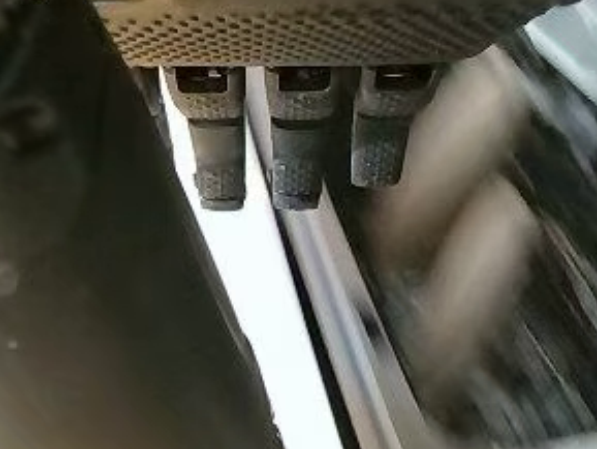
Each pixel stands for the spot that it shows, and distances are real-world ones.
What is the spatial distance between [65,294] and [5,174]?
0.038ft

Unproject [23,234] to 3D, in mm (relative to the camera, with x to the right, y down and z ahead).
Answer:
(-23, 1, 52)

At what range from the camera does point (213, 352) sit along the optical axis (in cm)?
6.9

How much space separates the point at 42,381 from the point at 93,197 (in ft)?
0.061

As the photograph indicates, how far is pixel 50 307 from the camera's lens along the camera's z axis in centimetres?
5.5

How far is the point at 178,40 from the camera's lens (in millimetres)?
77

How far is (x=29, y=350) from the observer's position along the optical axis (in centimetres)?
5.5

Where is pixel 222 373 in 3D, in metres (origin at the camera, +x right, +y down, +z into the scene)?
(-0.009, 0.017, 0.070)

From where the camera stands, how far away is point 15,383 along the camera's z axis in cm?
5.6

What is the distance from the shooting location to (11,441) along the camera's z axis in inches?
2.33

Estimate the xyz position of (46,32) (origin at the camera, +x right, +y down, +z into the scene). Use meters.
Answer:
(-0.021, -0.015, 0.052)

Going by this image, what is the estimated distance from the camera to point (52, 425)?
5.9 centimetres

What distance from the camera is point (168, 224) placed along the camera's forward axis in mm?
63

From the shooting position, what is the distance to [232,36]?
0.076 meters
